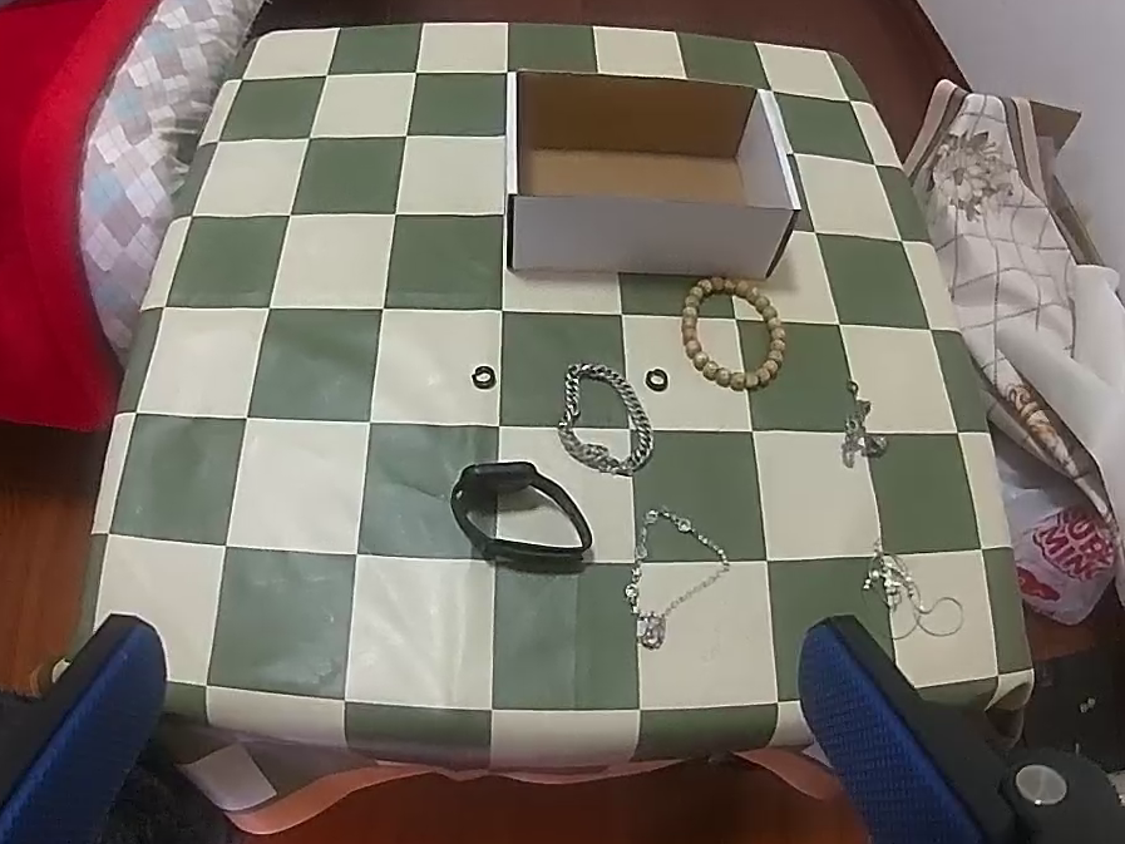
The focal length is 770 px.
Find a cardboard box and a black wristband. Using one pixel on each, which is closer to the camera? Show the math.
Cardboard box: at (630, 174), depth ≈ 54.1 cm
Black wristband: at (489, 480), depth ≈ 41.6 cm
Compare the depths: 41.6 < 54.1
Closer to the camera: black wristband
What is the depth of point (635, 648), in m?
0.39
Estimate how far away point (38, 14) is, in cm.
59.9
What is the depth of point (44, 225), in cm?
53.6
